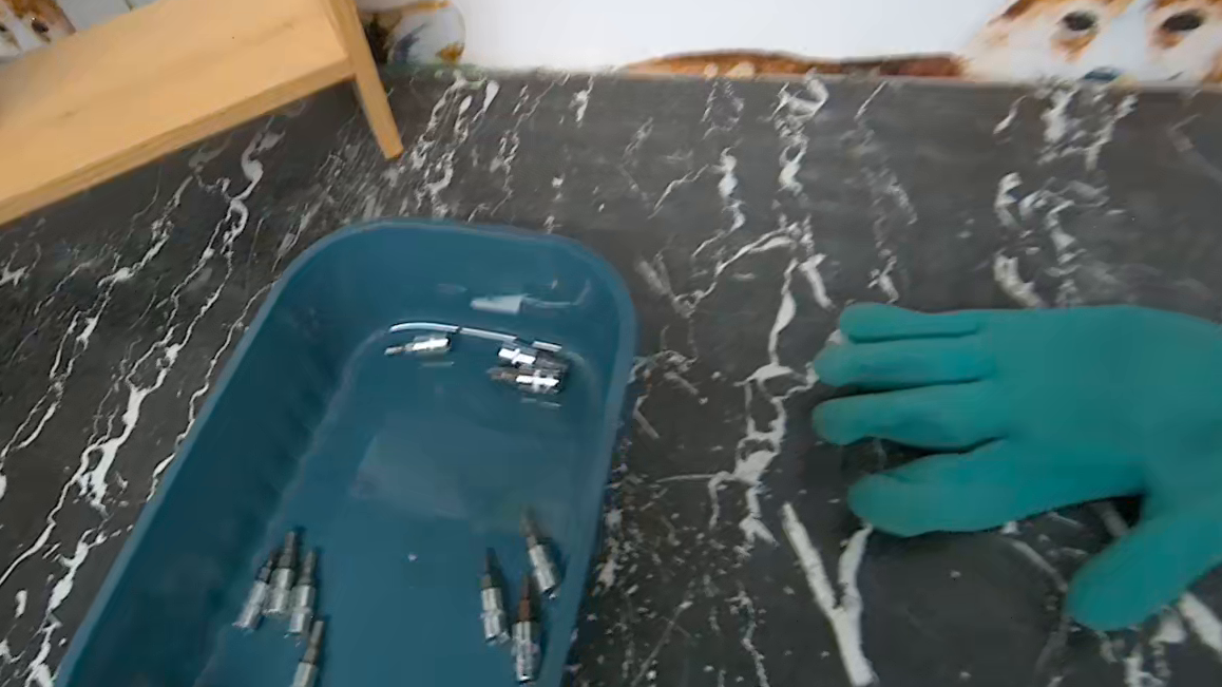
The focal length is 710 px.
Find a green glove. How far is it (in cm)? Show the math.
Location: (1117, 399)
Opposite edges: (1156, 311), (1157, 610)
Span in pixels = √((1157 − 1156)² + (610 − 311)²) = 299 px
Actual span ≈ 11.9 cm
Depth = focal length × actual span ÷ span in pixels = 710 × 11.9 ÷ 299 = 28.3 cm
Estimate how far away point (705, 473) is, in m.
0.31
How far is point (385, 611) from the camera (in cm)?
29.8
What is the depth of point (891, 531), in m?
0.27
